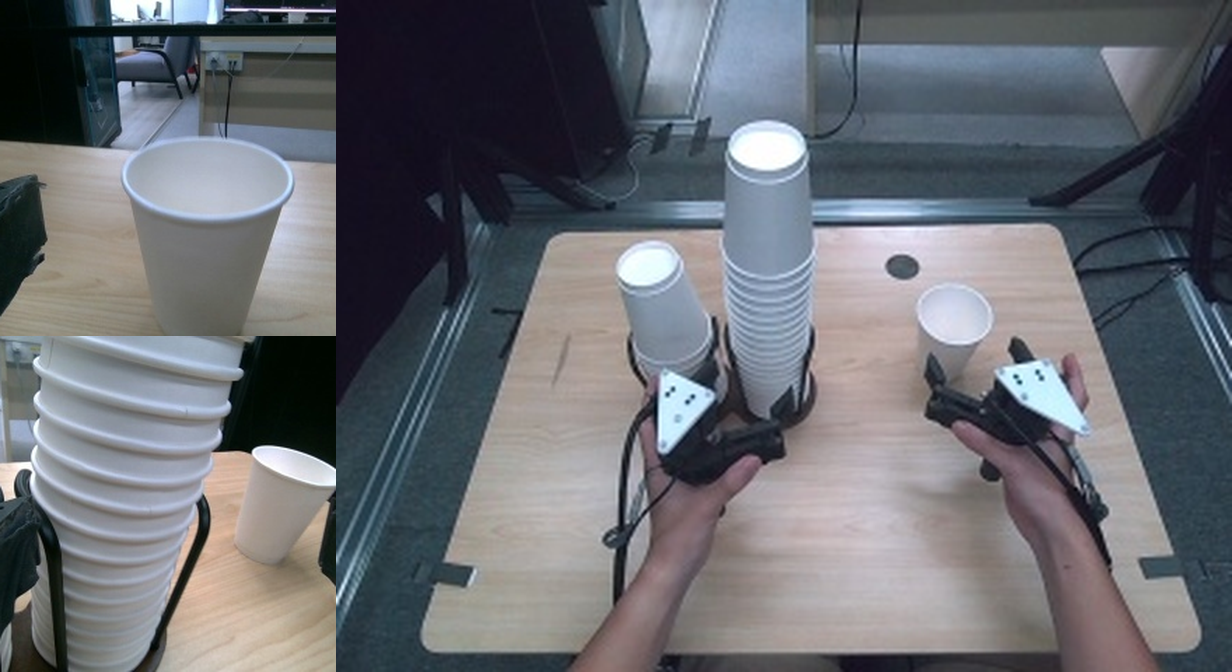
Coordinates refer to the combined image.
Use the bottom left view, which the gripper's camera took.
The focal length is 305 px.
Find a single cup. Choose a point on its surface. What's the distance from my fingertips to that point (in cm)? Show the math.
Where the fingertips would meet: at (174, 524), depth ≈ 11.4 cm
Single cup: at (282, 504), depth ≈ 29.1 cm
Forward = object depth - fingertip depth = 29.1 - 11.4 = 17.7 cm
Right of the fingertips ≈ 11.9 cm
Down from the fingertips ≈ -0.7 cm
Total distance = √(forward² + right² + down²) = √(17.7² + 11.9² + (-0.7)²) = 21.3 cm
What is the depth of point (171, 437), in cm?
11.2
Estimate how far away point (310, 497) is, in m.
0.279
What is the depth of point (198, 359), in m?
0.100
